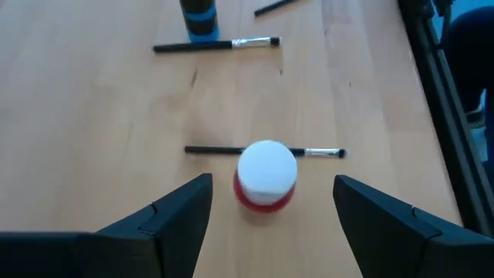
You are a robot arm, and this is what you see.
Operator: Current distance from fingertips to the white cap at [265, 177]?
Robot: 0.5 centimeters
